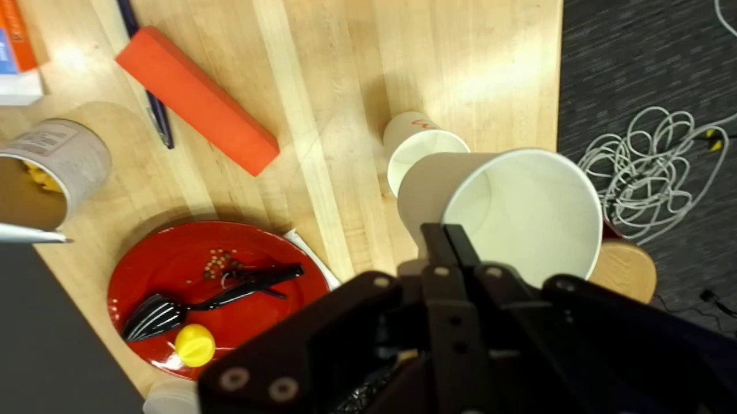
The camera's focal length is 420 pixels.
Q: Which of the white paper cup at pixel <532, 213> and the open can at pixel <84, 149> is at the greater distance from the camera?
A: the open can
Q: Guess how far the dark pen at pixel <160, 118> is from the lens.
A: 401 mm
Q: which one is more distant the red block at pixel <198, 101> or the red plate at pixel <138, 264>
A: the red plate
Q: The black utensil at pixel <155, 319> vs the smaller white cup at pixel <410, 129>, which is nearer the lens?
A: the smaller white cup
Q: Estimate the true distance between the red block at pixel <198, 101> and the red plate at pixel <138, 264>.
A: 213 mm
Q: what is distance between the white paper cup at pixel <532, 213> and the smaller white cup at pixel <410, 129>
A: 178 mm
